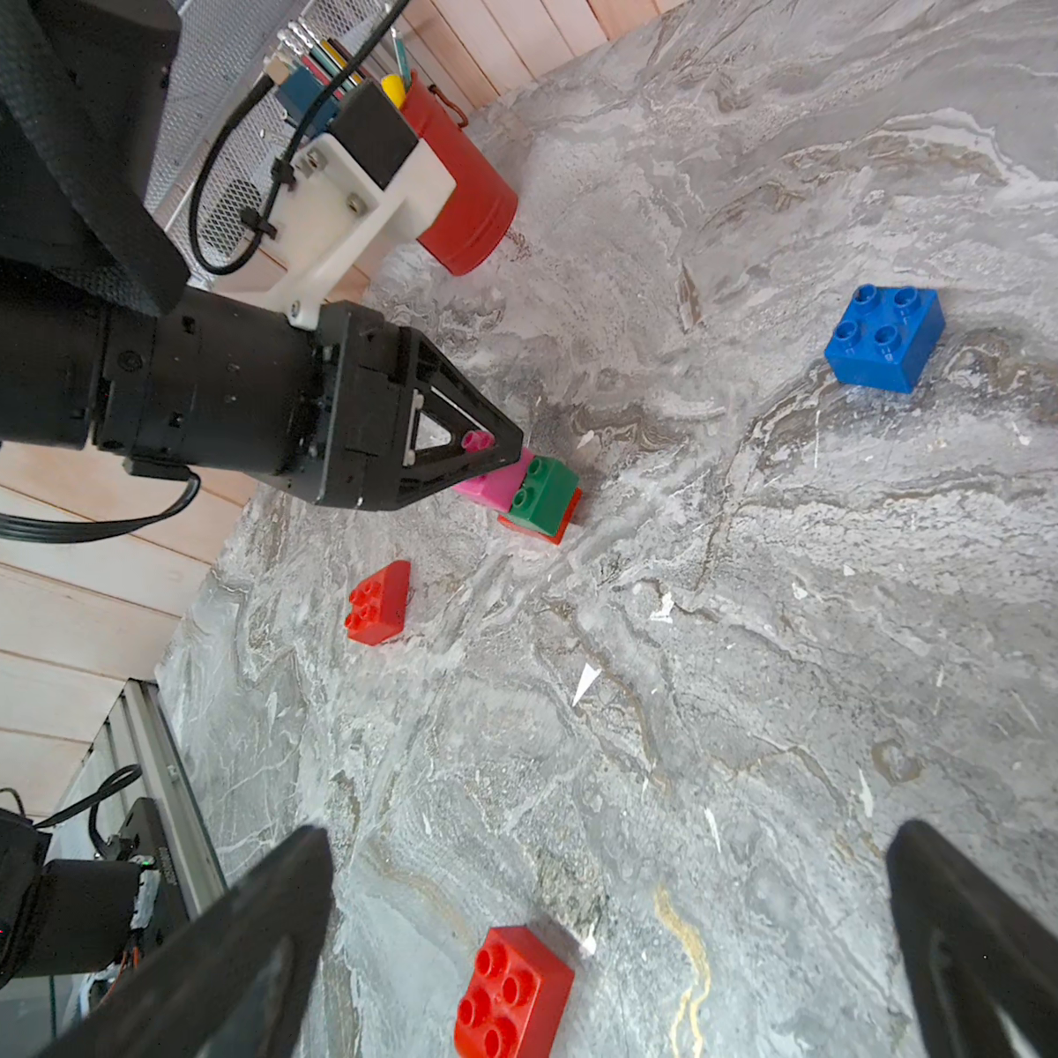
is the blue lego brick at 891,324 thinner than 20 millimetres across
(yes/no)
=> no
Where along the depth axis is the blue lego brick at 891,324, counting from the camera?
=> 9.0 inches
